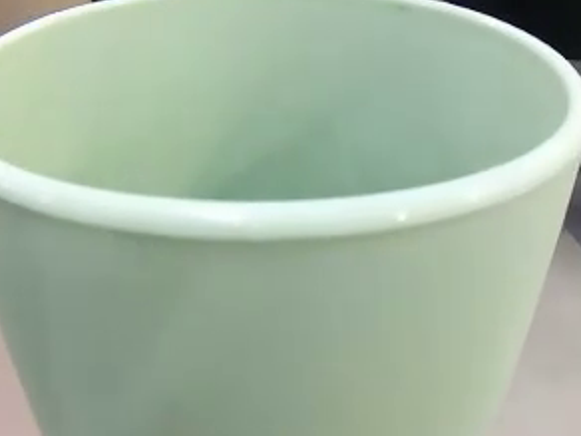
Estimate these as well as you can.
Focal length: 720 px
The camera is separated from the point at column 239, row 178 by 4.9 inches.
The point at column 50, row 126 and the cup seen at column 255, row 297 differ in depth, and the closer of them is the cup seen at column 255, row 297.
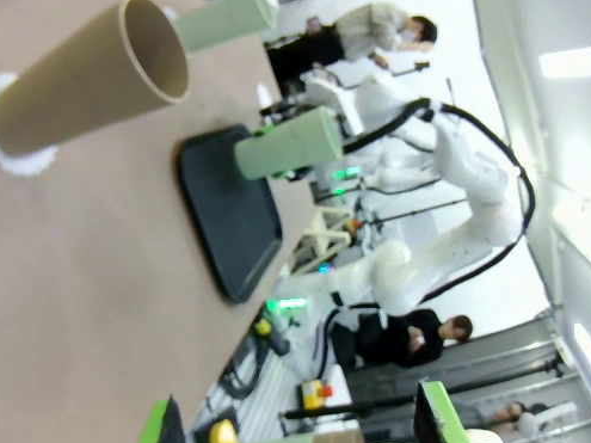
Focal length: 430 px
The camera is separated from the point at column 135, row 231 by 18.2 inches.
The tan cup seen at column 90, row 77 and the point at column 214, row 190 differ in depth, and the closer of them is the tan cup seen at column 90, row 77.
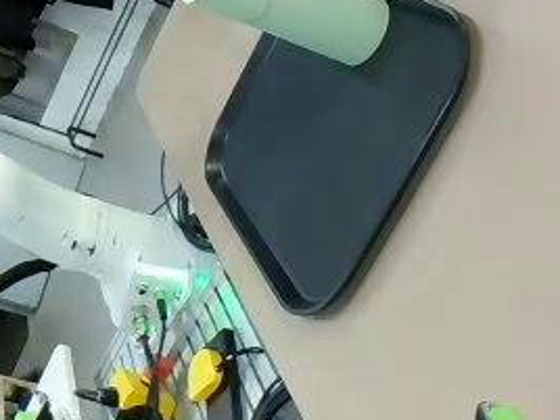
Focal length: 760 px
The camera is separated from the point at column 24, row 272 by 41.5 inches.
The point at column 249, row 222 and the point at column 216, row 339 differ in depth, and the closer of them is the point at column 249, row 222.
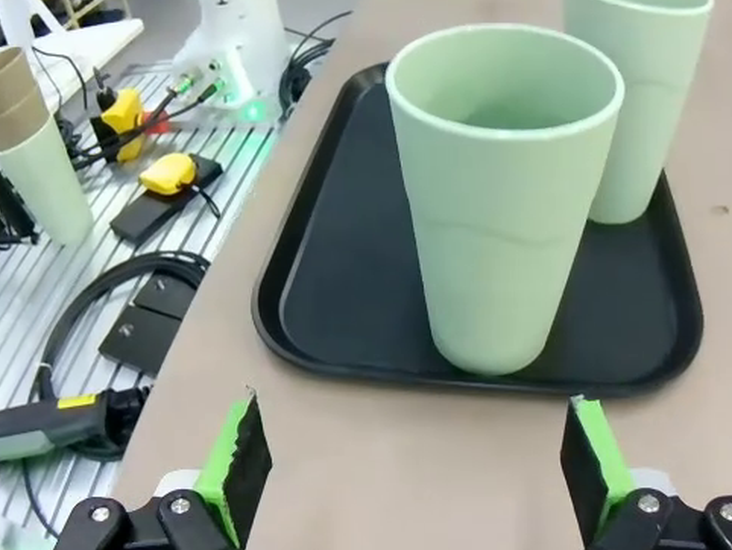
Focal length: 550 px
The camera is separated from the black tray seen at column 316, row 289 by 13.2 inches.
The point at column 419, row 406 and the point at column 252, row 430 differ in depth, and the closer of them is the point at column 252, row 430.
